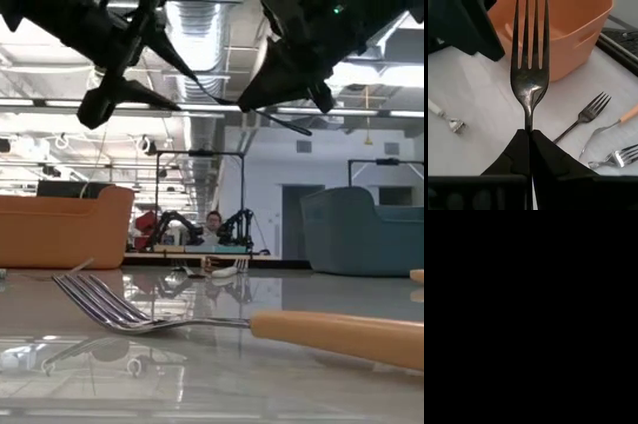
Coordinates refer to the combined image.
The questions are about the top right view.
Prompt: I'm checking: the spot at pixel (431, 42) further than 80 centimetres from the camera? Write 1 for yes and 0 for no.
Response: 0

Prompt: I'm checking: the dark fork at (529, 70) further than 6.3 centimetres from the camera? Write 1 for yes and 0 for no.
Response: 1

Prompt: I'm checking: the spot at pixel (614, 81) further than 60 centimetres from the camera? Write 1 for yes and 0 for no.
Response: 0

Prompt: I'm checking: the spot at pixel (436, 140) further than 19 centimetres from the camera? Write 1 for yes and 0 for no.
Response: 1

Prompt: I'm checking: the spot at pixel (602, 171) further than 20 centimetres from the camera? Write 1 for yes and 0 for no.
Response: 1

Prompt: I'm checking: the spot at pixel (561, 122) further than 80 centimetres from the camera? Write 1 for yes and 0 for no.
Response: 0

